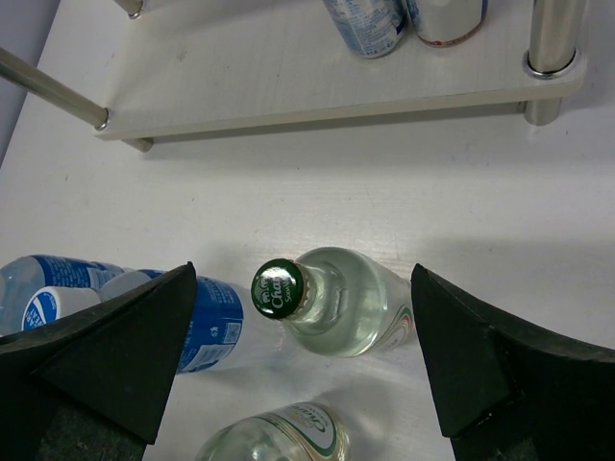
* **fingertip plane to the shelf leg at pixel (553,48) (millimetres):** 139
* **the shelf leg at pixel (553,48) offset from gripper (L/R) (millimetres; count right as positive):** 142
